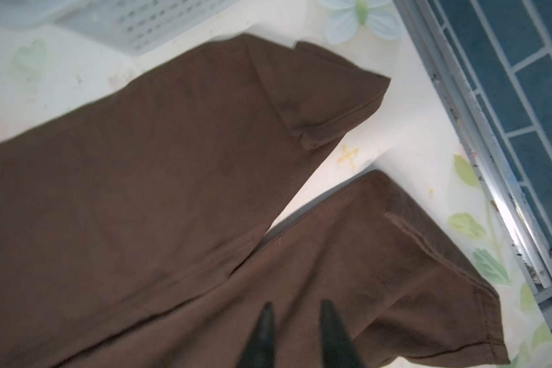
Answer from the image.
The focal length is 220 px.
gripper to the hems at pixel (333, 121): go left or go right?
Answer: Looks like right.
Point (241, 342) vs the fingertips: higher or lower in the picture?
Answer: Point (241, 342) is lower in the picture.
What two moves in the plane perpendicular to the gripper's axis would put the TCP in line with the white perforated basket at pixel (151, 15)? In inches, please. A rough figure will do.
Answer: It's 5 inches to the left and 5 inches up.
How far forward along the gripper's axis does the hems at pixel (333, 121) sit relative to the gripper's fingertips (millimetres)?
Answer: I'd say 181 millimetres.
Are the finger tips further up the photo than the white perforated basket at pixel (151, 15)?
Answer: No.
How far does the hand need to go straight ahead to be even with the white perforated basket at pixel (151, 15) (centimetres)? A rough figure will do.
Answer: Roughly 18 centimetres.
